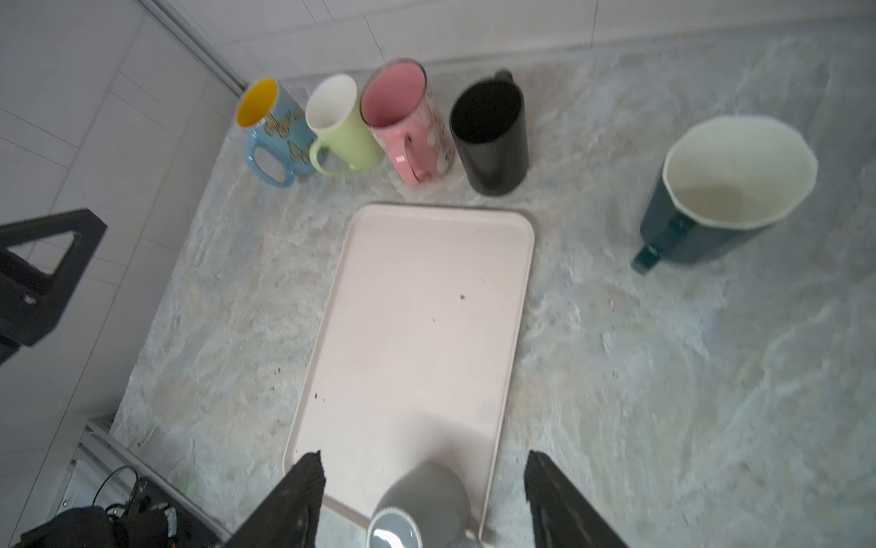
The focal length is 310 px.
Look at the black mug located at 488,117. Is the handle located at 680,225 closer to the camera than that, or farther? closer
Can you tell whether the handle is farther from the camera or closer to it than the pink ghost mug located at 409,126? closer
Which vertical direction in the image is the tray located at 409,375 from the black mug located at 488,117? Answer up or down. down
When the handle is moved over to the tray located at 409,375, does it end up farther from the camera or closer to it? farther
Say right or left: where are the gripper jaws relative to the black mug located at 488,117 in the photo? left
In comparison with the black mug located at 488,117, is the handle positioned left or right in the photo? right
